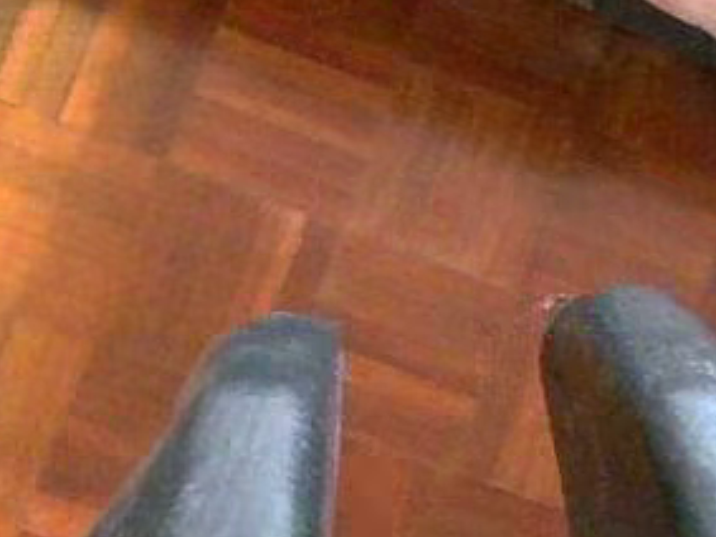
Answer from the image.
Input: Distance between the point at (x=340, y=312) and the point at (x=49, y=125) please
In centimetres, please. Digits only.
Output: 23.9
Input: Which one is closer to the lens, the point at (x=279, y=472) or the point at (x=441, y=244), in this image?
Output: point at (x=279, y=472)
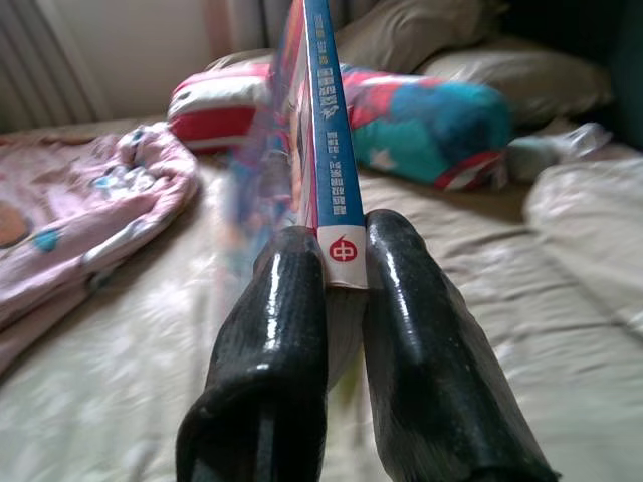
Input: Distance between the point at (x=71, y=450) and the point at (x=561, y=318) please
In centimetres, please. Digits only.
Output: 64.2
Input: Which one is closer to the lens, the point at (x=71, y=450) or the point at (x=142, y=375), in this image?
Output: point at (x=71, y=450)
